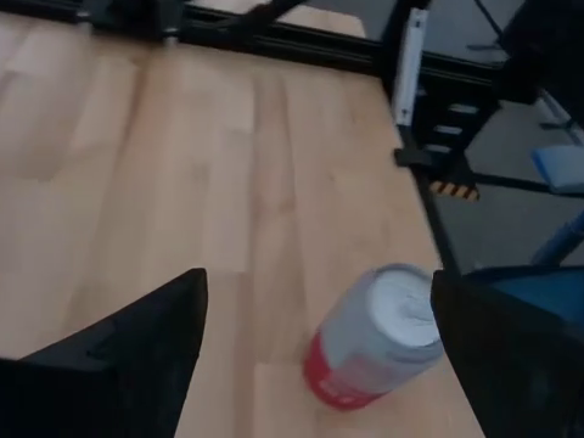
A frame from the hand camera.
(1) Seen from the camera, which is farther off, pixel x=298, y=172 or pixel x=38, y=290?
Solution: Pixel x=298, y=172.
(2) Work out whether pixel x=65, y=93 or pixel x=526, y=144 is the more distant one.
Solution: Pixel x=526, y=144.
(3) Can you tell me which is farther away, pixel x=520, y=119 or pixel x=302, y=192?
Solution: Pixel x=520, y=119.
